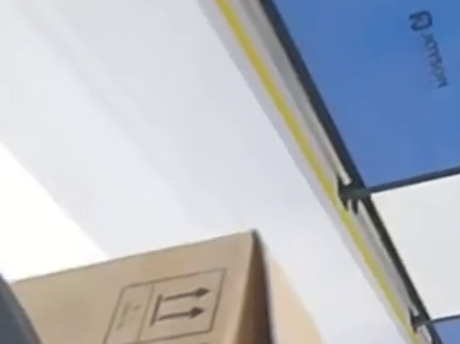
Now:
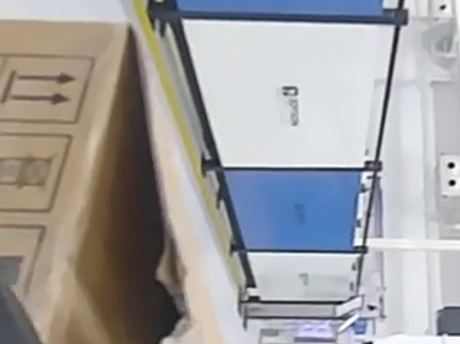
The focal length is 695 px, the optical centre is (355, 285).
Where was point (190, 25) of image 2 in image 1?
[378, 197]
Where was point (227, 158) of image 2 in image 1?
[435, 310]
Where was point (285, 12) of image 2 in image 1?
out of view
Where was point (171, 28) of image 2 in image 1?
[362, 204]
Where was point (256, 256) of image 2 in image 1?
out of view
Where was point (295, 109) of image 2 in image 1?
out of view
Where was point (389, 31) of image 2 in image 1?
out of view
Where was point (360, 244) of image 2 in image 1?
out of view
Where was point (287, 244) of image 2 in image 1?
out of view
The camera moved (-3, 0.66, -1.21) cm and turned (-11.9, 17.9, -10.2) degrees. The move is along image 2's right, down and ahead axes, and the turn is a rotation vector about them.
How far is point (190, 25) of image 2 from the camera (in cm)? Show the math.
Match in image 1: (378, 197)
Lens distortion: small
Corrected for the turn = (378, 197) rotated by (11.9, -17.9, 10.2) degrees = (182, 23)
Disparity in x = 182 - 190 = -8 px, too small to triangulate
Depth by eye ~ 314.8 cm
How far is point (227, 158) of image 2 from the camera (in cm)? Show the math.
Match in image 1: (435, 310)
Lens distortion: small
Corrected for the turn = (435, 310) rotated by (11.9, -17.9, 10.2) degrees = (223, 158)
Disparity in x = 223 - 227 = -4 px, too small to triangulate
Depth by eye ~ 431.5 cm
